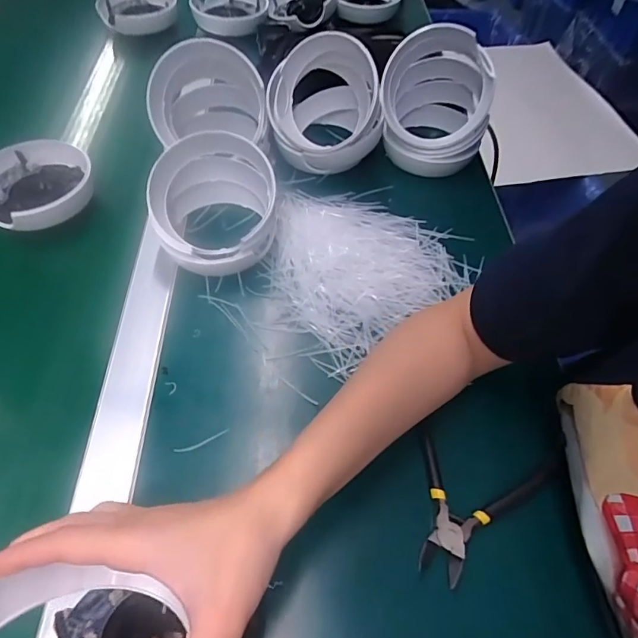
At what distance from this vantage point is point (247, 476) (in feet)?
1.126

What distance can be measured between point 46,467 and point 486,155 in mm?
1099

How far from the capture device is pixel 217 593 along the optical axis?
0.204 metres

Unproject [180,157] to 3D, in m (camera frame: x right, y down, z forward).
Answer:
(-0.139, -0.162, 0.455)

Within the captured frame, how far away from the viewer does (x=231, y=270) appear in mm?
445

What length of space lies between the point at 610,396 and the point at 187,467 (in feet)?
0.924

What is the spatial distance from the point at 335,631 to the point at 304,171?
45.1cm

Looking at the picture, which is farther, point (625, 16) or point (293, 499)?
point (625, 16)

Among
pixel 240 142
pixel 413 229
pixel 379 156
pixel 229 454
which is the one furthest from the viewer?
pixel 379 156

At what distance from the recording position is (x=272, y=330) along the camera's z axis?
412mm

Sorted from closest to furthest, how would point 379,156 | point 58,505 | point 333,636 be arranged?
point 333,636, point 379,156, point 58,505

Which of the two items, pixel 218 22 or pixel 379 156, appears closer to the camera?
pixel 379 156

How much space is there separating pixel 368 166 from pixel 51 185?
35.7 centimetres

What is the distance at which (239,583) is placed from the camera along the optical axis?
0.682ft

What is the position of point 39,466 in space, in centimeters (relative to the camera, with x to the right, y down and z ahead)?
(-63.3, 33.3, 102.6)

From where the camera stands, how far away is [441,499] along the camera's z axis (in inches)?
12.73

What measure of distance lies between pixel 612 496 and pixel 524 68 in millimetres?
1121

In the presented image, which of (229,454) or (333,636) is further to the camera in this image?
(229,454)

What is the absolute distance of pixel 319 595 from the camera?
0.977 feet

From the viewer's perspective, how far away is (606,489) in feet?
0.843

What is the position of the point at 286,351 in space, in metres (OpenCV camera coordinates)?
(-0.029, 0.029, 0.399)

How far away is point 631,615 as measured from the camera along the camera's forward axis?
0.235 m

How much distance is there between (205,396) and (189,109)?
37.9cm
